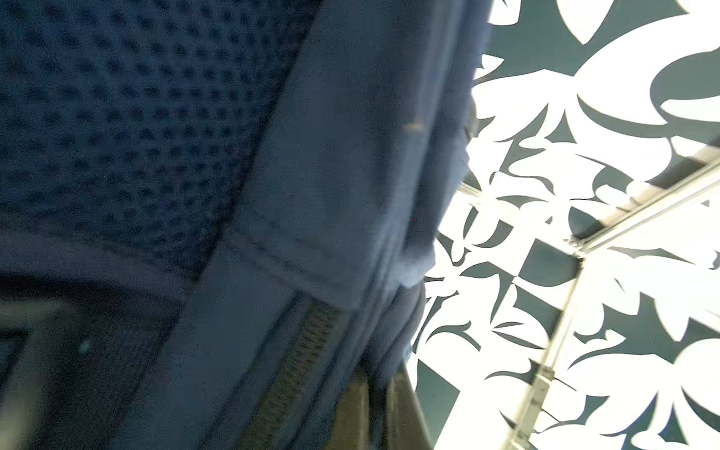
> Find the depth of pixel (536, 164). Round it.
0.62 m
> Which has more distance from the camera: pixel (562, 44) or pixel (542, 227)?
pixel (542, 227)
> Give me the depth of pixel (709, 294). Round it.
0.65 m
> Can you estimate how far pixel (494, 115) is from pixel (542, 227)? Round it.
0.41 m
